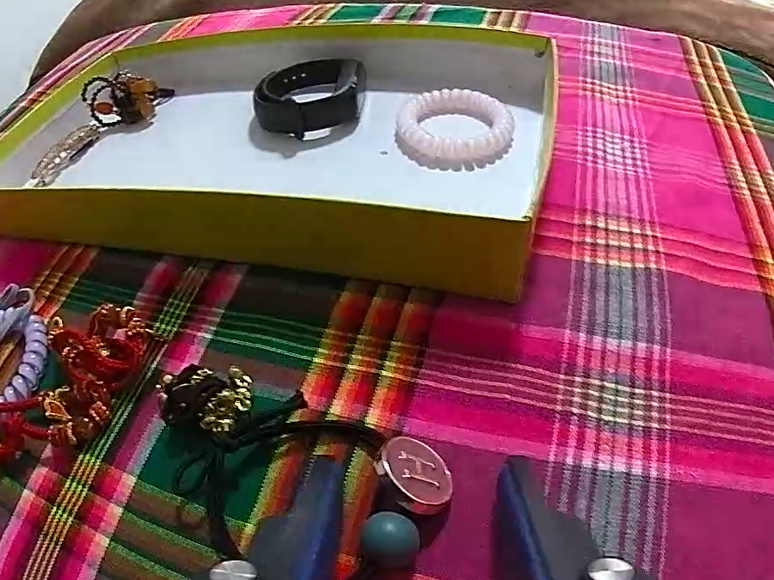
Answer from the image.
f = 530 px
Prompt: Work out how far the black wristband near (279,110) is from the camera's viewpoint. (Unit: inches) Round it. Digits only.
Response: 8

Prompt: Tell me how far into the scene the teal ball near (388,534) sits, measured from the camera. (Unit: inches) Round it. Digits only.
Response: 4

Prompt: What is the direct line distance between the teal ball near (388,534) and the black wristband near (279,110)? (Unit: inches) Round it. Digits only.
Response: 7

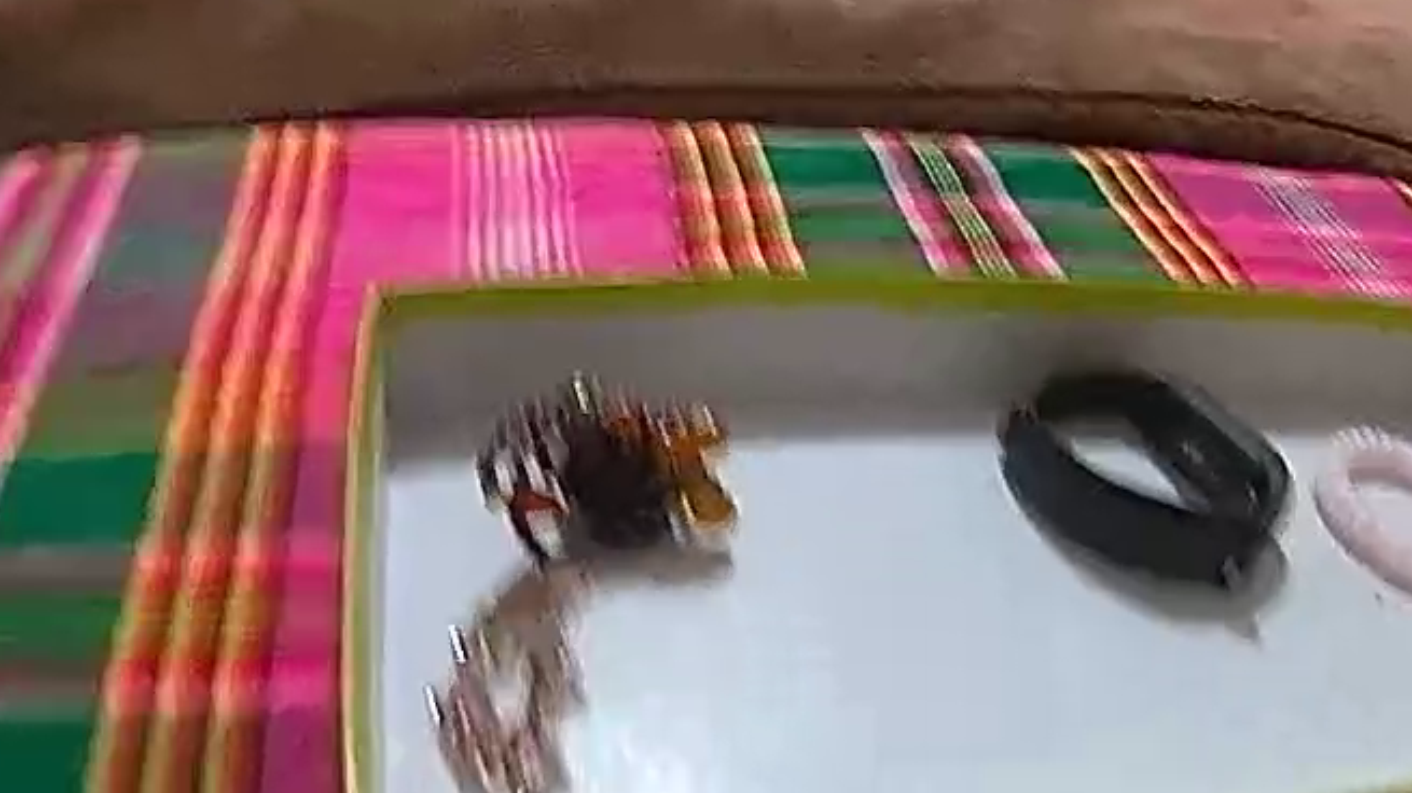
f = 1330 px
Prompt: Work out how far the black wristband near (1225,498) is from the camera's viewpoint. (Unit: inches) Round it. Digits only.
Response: 11

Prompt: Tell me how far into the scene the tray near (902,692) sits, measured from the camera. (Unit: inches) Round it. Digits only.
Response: 9

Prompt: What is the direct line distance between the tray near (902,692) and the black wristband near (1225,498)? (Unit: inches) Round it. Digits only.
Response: 4

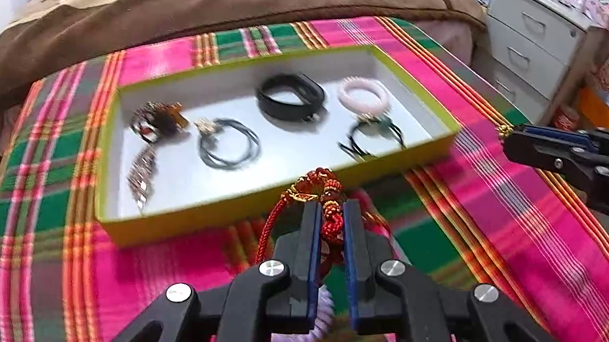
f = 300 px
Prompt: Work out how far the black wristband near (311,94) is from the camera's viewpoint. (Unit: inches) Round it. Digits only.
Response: 11

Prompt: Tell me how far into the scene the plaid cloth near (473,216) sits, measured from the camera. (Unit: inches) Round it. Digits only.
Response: 8

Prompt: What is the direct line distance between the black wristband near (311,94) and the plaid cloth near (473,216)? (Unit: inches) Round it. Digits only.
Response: 7

